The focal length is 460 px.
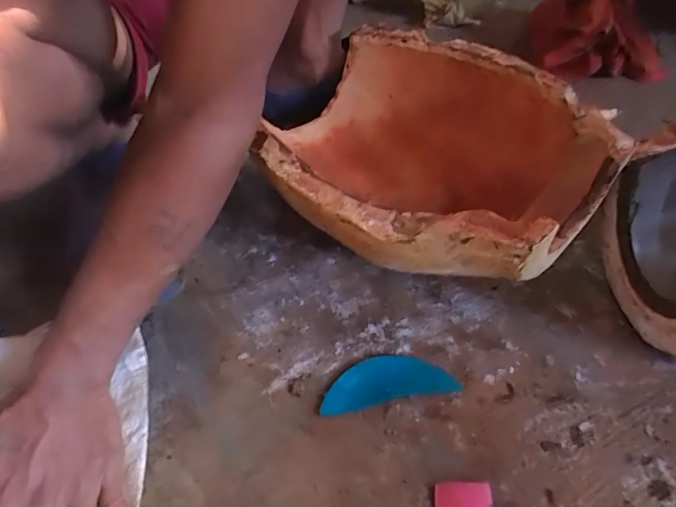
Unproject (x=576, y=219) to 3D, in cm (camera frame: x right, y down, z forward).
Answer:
(20.7, -2.9, 39.7)

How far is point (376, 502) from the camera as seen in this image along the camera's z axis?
34.7 cm

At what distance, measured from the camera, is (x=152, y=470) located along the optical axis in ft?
1.197

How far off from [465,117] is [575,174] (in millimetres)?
157

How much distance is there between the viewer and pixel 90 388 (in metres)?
0.364

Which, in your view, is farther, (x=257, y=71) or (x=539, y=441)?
(x=539, y=441)

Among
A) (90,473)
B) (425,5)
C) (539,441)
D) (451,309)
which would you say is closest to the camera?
(90,473)

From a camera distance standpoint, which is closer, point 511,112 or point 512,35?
point 511,112

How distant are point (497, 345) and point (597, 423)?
9.9cm

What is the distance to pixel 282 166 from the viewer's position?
386mm

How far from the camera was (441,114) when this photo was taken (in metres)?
0.539

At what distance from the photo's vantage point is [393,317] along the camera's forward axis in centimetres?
45.8

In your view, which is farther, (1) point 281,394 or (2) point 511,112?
(2) point 511,112

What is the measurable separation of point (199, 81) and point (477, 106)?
329 mm

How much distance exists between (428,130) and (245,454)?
0.403 meters

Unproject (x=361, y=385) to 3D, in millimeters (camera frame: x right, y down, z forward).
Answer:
(20, 114, 398)

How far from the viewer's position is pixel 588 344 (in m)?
0.427

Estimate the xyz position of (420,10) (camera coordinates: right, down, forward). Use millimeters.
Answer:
(148, -437, 823)

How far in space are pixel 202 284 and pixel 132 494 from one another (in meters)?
0.202

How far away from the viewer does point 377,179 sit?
1.897 feet

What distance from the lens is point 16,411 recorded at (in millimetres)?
340

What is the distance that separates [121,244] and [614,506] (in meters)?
0.414

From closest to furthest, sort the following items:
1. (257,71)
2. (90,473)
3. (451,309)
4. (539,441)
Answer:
(257,71) → (90,473) → (539,441) → (451,309)
